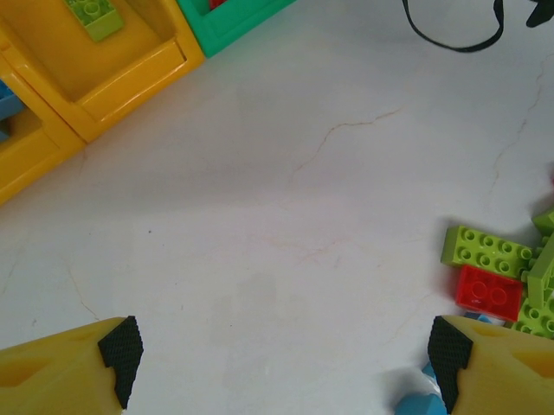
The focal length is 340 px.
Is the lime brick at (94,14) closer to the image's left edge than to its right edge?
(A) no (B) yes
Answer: B
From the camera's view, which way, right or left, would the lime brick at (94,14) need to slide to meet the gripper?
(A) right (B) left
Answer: A
